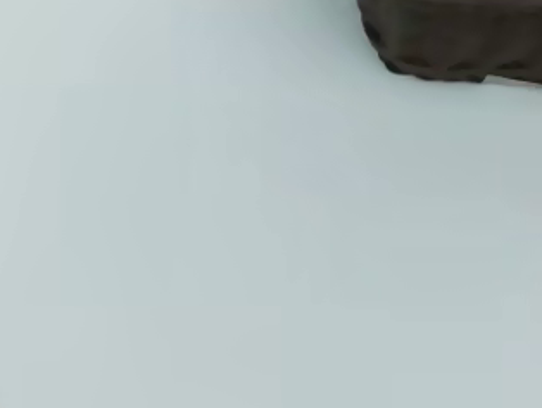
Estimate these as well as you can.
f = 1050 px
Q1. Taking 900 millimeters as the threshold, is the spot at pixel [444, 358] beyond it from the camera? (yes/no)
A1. No.

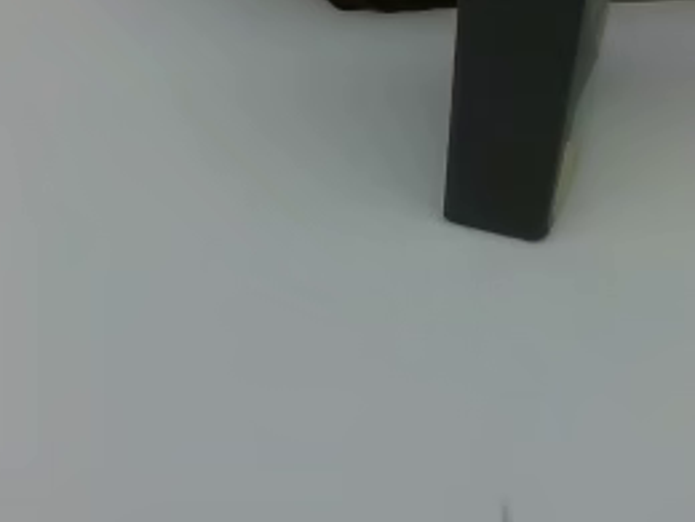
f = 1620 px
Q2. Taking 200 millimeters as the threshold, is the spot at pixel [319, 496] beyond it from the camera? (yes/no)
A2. Yes.

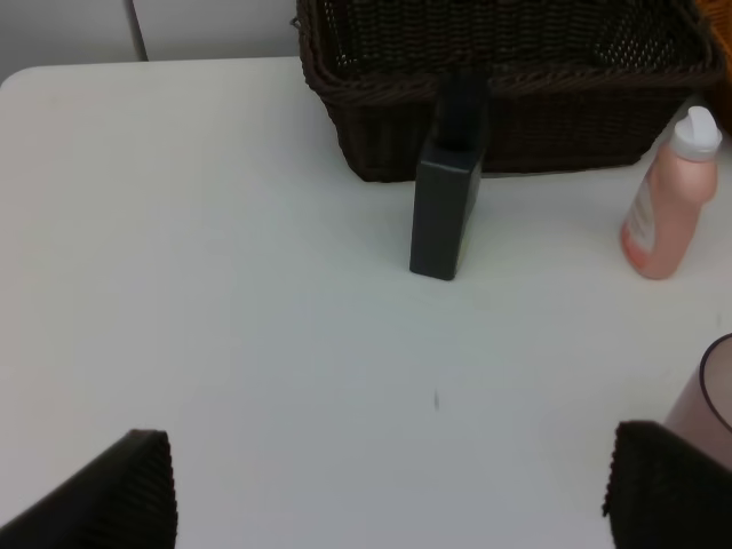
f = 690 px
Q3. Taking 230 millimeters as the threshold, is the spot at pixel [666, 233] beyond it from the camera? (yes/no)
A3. Yes.

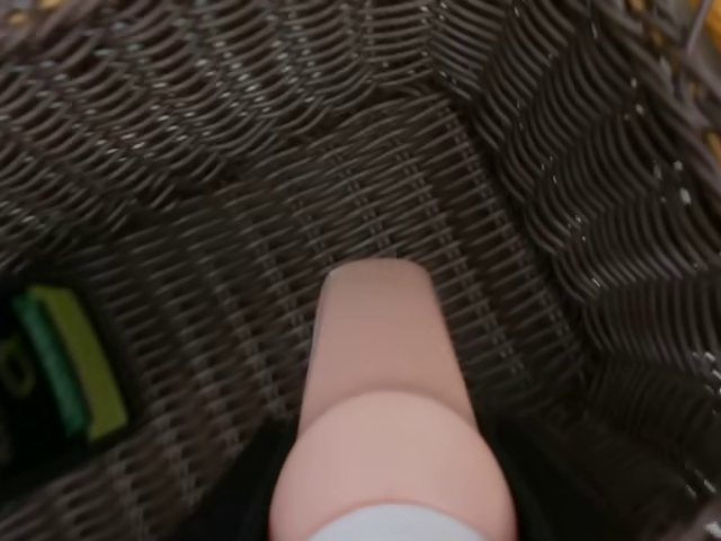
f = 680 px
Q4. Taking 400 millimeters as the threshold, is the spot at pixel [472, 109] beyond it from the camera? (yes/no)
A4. No.

